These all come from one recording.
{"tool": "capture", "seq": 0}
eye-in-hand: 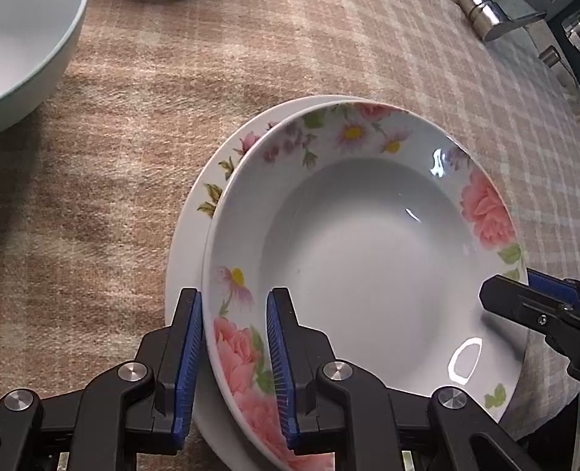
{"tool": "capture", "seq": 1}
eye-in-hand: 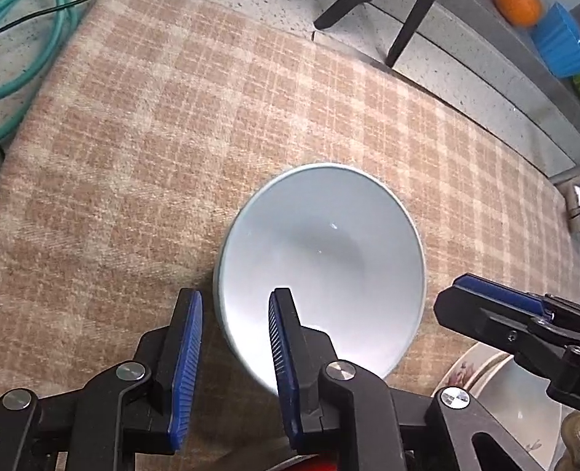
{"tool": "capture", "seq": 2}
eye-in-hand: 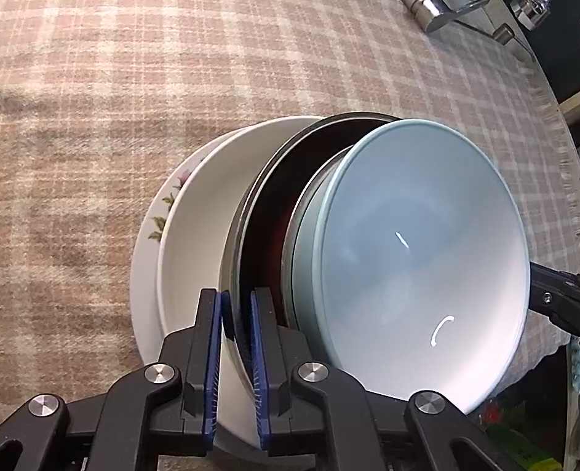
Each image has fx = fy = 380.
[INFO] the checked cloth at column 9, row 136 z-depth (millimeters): 177
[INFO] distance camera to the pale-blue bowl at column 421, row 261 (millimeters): 145
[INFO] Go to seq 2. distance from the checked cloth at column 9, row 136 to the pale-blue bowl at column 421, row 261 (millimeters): 234
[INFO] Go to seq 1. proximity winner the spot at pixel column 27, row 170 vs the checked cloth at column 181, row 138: spot at pixel column 27, row 170
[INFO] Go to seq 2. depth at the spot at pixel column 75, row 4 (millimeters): 213
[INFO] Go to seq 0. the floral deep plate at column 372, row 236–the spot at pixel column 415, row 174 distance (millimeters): 42
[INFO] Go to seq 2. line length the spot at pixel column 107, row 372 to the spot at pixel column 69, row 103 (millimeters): 164
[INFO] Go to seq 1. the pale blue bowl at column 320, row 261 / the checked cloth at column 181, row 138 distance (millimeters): 106
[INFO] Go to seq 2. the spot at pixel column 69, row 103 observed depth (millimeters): 196
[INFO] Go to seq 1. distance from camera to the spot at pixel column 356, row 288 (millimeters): 206
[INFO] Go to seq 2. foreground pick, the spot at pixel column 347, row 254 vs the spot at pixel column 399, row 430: spot at pixel column 399, row 430
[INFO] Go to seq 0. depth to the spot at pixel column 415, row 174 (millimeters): 194
